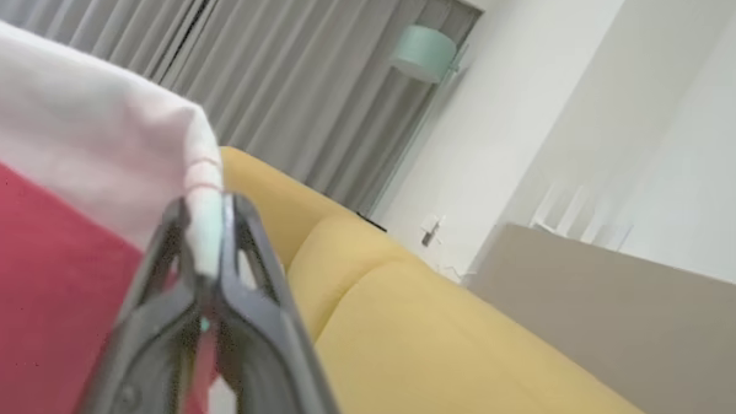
Could you check if the surface at (332, 1) is closer to the camera than 8 metres? Yes or no?
=> Yes.
Could you check if the surface at (75, 31) is closer to the camera than 6 metres? Yes or no?
=> Yes.
Could you check if the surface at (687, 182) is closer to the camera than 2 metres? Yes or no?
=> Yes.
Could you check if the surface at (597, 135) is closer to the camera than 0.88 metres? Yes or no?
=> No.
Could you check if the surface at (407, 176) is closer to the camera than 4.8 metres? Yes or no?
=> Yes.
Could you check if the surface at (688, 4) is closer to the camera than 0.8 metres? Yes or no?
=> No.
The surface at (450, 203) is how far from the camera? Use a full sentence.
=> In this image, the depth of the surface at (450, 203) is roughly 2.33 metres.
